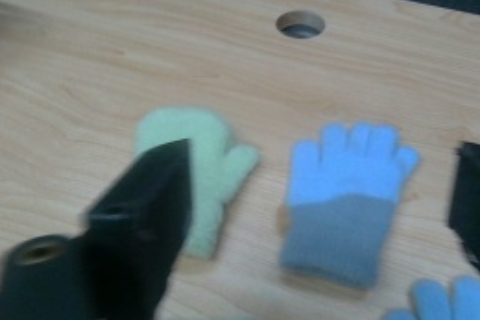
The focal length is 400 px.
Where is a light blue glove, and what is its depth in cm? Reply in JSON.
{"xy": [351, 169], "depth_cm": 27.8}
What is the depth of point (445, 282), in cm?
23.9
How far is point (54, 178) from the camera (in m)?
0.286
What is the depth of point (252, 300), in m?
0.232
